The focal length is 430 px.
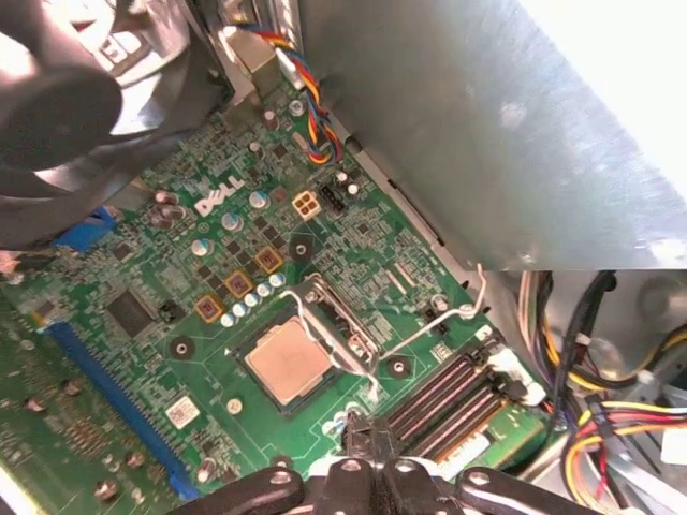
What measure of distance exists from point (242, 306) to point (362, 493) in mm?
127

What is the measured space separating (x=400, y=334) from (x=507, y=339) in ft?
0.193

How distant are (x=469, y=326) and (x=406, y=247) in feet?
0.169

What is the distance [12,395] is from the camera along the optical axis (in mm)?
153

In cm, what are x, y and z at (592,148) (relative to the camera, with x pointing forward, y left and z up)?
(8.4, -4.9, 2.3)

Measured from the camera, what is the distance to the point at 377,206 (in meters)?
0.215

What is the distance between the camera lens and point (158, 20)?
0.441 ft

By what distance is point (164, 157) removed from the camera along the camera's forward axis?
21.0 centimetres

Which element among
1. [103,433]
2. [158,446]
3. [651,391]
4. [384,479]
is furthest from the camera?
[651,391]

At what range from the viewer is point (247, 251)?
0.691ft

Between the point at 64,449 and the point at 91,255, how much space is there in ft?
0.300

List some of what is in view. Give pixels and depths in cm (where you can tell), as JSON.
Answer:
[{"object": "cpu", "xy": [284, 359], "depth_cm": 20.4}, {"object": "wire lever", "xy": [409, 340]}, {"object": "motherboard", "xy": [353, 241], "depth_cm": 21.3}]

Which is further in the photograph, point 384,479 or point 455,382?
point 455,382

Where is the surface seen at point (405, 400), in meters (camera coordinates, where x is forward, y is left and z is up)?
(0.209, -0.030, -0.068)

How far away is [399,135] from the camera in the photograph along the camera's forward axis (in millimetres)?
170

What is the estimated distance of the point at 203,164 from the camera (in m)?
0.211

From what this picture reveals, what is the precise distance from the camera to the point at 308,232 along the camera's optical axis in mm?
212

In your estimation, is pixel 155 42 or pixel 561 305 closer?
pixel 155 42
